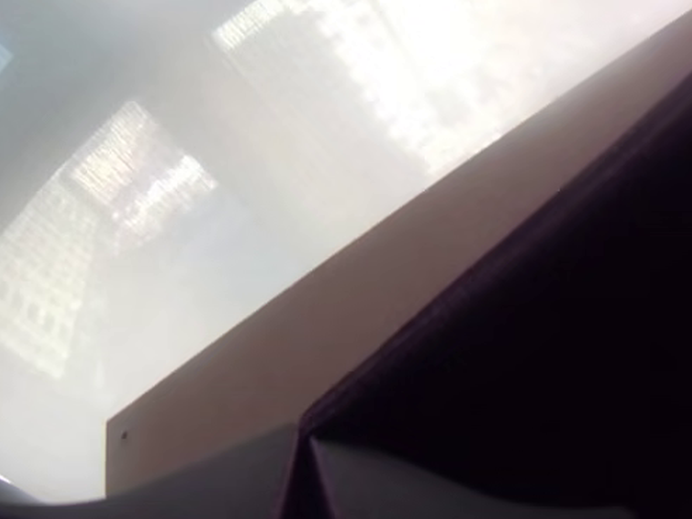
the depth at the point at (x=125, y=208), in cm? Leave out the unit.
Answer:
38.5
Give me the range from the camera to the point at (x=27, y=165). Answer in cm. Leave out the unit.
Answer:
33.8
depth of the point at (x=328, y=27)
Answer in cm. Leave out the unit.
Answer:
35.6
